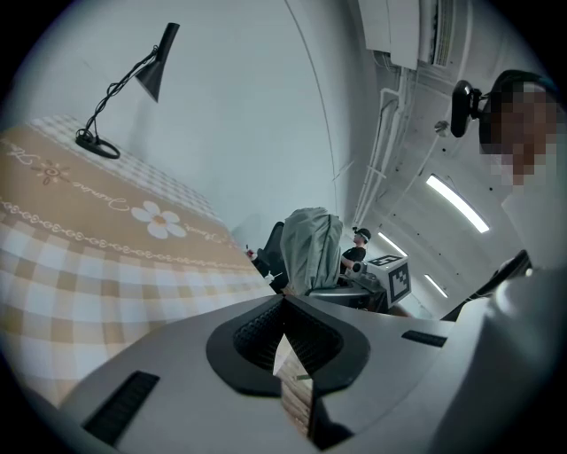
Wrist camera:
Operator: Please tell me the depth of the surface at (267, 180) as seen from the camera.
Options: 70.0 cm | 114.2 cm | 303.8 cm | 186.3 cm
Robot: 114.2 cm
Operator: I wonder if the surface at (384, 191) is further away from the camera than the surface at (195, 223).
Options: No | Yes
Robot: Yes
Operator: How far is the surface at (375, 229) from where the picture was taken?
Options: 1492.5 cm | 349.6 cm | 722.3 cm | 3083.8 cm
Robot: 349.6 cm
